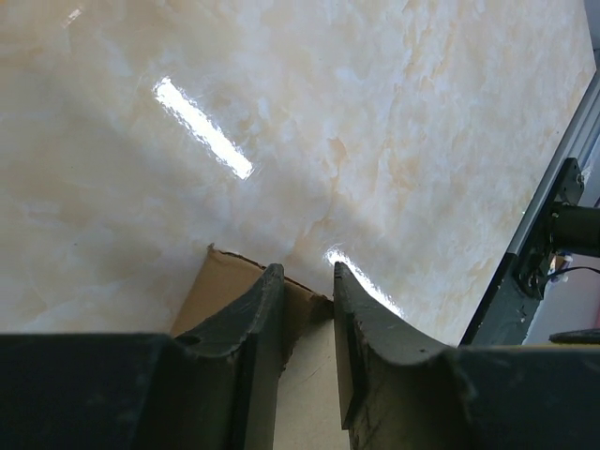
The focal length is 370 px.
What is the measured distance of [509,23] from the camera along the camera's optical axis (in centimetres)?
37.6

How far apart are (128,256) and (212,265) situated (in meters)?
0.045

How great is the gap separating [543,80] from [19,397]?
21.52 inches

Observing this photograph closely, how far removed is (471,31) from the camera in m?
0.338

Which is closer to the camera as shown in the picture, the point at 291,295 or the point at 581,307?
the point at 291,295

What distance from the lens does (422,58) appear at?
0.304m

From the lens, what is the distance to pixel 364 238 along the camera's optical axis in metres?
0.293

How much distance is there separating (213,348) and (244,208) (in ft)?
0.538

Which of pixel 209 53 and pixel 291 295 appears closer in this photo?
pixel 291 295

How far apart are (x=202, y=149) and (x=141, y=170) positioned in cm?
3.5

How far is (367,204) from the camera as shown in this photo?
29.0 cm

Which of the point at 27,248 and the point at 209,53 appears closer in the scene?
the point at 27,248

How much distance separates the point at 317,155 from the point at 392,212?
9.3cm

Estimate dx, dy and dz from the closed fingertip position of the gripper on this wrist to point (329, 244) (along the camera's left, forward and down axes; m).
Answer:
(-0.017, 0.123, -0.005)

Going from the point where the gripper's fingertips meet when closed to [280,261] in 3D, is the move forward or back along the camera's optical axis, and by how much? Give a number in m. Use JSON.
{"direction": "forward", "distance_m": 0.100}

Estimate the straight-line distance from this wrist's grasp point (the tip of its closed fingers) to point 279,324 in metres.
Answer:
0.026

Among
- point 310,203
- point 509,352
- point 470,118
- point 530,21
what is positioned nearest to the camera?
point 509,352

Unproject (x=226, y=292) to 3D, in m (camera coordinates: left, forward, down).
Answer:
(0.042, 0.197, 0.036)

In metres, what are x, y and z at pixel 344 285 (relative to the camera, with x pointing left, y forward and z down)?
(-0.012, 0.115, 0.019)

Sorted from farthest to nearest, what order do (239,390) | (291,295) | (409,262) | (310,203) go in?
(409,262)
(310,203)
(291,295)
(239,390)

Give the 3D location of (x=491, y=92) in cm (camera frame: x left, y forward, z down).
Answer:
(-19.2, 37.4, -13.7)

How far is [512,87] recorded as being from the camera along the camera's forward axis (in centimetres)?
39.7

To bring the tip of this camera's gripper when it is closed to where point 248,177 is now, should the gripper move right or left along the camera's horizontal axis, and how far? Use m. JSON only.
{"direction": "left", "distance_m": 0.035}

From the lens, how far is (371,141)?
28.3cm

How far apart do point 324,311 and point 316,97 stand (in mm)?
161

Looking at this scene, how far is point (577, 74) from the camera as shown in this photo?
49.4cm

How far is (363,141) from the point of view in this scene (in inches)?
10.94
